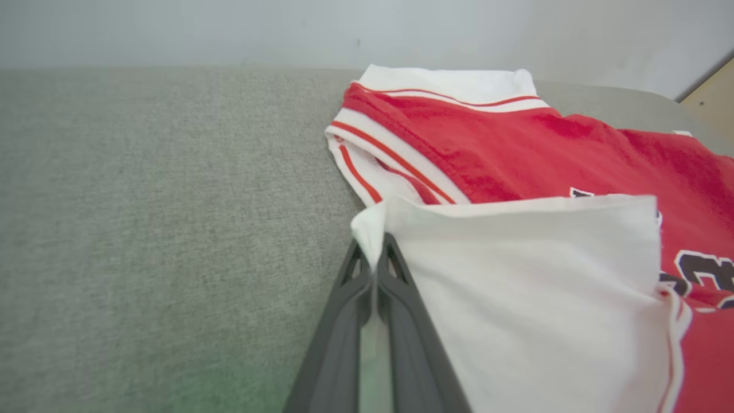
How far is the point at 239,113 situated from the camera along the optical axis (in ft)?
0.53

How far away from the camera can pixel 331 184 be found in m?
0.14

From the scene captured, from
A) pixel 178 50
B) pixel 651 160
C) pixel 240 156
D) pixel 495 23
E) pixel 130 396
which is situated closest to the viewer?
pixel 130 396

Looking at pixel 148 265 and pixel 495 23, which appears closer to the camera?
pixel 148 265

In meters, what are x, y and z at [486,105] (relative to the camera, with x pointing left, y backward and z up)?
(-0.086, -0.198, 0.065)

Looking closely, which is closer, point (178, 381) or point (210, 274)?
point (178, 381)

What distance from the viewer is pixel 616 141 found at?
21.1 centimetres

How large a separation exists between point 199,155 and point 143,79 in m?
0.09

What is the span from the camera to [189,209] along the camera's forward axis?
0.11 m

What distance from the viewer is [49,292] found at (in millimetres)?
86

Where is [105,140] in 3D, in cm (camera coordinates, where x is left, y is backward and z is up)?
(12.1, -13.0, 2.7)

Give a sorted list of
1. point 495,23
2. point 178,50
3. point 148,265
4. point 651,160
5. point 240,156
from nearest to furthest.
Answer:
point 148,265
point 240,156
point 651,160
point 178,50
point 495,23

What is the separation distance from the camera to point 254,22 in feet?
1.27

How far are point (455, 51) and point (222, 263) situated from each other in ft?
1.89

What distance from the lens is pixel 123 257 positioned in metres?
0.10

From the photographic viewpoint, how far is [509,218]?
11.3 centimetres

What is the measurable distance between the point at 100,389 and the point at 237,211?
0.221 ft

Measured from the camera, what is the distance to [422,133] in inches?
6.01

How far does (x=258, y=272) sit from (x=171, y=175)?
62 mm

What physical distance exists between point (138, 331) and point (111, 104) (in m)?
0.13

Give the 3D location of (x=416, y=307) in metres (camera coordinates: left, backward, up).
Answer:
(-0.012, -0.068, -0.026)

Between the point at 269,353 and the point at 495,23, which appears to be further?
the point at 495,23

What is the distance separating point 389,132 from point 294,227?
0.231ft
